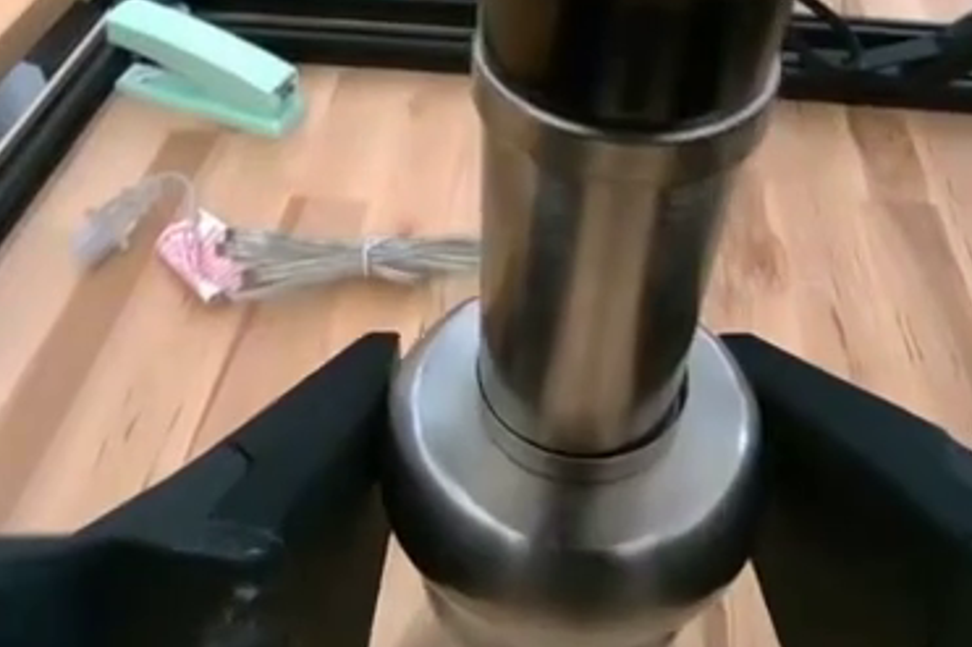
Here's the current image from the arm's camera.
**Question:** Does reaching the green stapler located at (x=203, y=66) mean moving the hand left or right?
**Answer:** That's left.

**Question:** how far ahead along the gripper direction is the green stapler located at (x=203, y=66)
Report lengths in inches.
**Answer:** About 13.2 inches along the axis.

